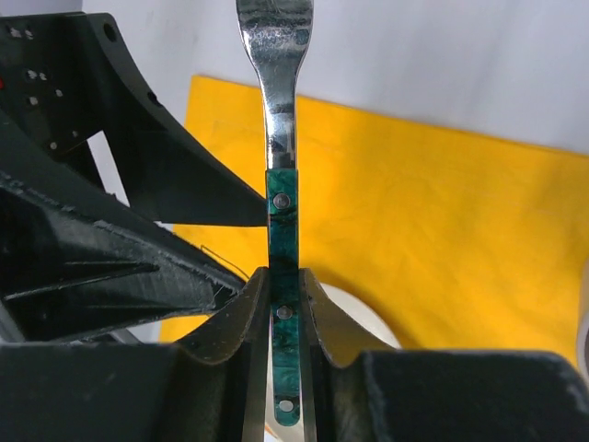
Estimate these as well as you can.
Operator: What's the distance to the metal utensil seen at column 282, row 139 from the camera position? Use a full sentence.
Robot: Along the camera's viewing axis, the metal utensil seen at column 282, row 139 is 13.0 cm out.
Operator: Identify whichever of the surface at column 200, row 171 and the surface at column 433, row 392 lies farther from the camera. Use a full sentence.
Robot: Ranking the surface at column 200, row 171 and the surface at column 433, row 392 by depth, the farther comes out as the surface at column 200, row 171.
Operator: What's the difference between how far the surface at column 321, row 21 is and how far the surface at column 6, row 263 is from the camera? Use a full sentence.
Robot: The camera's distance to the surface at column 321, row 21 is greater than its distance to the surface at column 6, row 263 by 21.2 cm.
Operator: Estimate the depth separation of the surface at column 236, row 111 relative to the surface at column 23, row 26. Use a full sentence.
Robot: The depth offset of the surface at column 236, row 111 relative to the surface at column 23, row 26 is 26.7 cm.
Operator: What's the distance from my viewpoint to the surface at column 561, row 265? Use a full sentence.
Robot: In this image, the depth of the surface at column 561, row 265 is roughly 25.7 cm.
